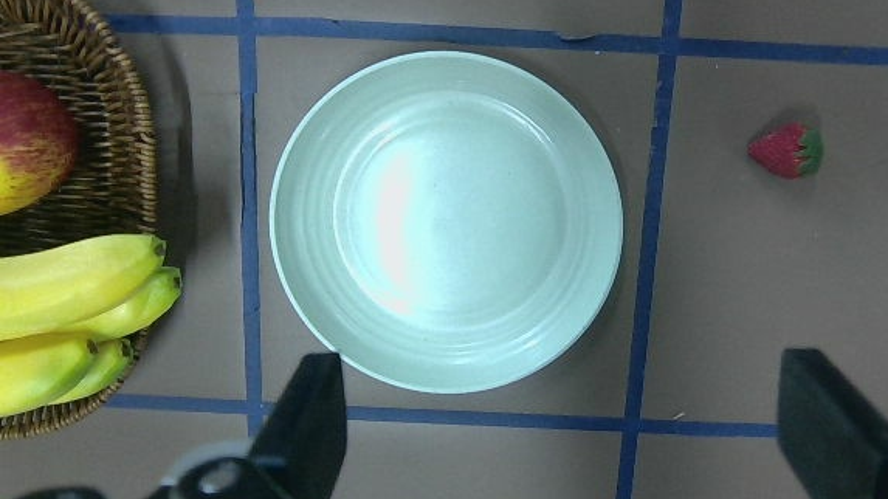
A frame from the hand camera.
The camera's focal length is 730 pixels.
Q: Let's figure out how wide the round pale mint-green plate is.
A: 198 mm
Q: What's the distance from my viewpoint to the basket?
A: 400 mm
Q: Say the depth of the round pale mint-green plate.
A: 423 mm
